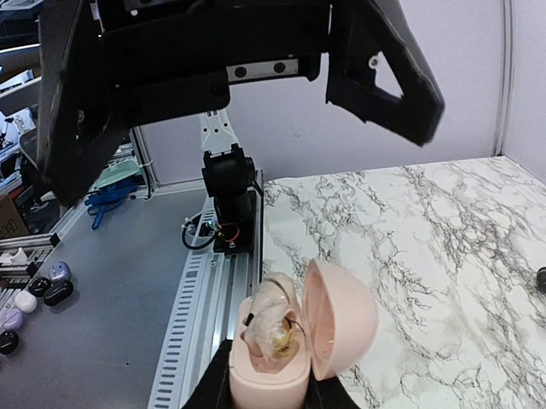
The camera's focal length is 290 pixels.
The surface at (x=468, y=337) further away than the surface at (x=334, y=89)? Return a boolean.
=> True
distance camera the surface at (x=235, y=300)
=> 39.8 centimetres
Quick one: depth of the surface at (x=409, y=202)?
=> 53.6 centimetres
Depth check: which is nearer the camera, the surface at (x=154, y=200) or the surface at (x=483, y=271)?
=> The surface at (x=483, y=271)
What distance separates the surface at (x=383, y=364) from the camera?
=> 27.5 centimetres
Now find how far the surface at (x=383, y=364) is from the surface at (x=235, y=300).
=> 21.7 centimetres
